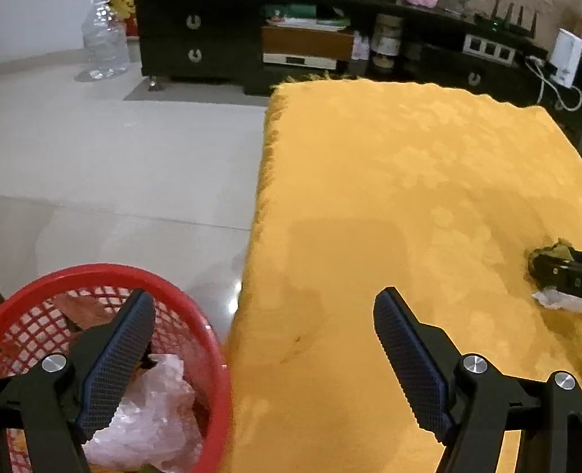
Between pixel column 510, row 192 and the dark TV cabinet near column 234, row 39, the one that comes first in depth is pixel column 510, row 192.
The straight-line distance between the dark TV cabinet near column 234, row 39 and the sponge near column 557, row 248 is 126 cm.
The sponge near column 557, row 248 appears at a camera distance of 25 cm.
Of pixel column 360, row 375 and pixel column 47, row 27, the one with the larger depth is pixel column 47, row 27.
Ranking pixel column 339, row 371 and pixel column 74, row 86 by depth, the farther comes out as pixel column 74, row 86.
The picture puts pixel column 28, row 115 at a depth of 117 cm.
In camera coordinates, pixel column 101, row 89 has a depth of 133 cm.
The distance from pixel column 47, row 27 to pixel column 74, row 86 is 62 cm.
